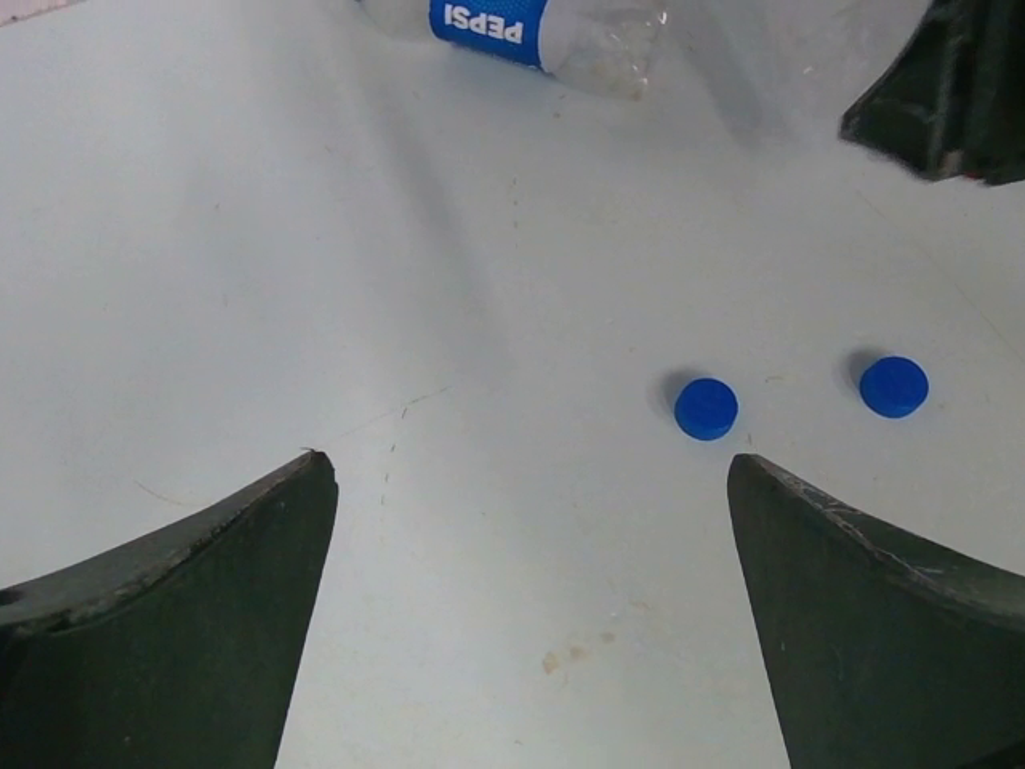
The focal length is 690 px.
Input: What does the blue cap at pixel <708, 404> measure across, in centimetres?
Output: 3.1 cm
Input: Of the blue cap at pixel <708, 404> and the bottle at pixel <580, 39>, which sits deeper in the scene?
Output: the bottle
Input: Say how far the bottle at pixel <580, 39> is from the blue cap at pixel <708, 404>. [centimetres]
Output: 23.3 cm
